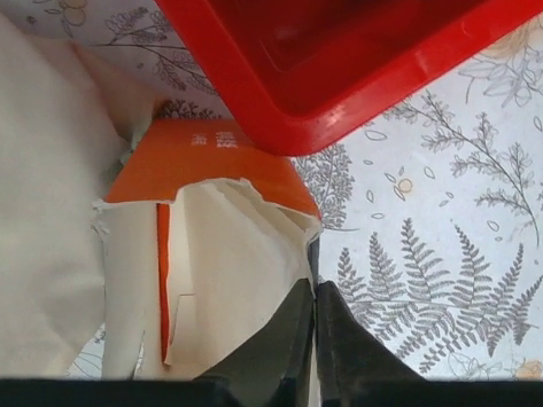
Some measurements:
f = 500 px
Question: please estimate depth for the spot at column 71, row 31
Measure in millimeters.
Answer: That's 225 mm.

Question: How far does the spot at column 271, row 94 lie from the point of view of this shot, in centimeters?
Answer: The spot at column 271, row 94 sits about 16.1 cm away.

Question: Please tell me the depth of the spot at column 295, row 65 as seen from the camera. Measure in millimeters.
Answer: The depth is 224 mm.

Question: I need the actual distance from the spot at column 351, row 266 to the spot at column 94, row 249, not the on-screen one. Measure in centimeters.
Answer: Close to 13.7 cm.

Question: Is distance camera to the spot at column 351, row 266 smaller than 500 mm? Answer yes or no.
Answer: yes

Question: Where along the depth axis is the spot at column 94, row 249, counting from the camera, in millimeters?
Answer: I'd say 186 mm.

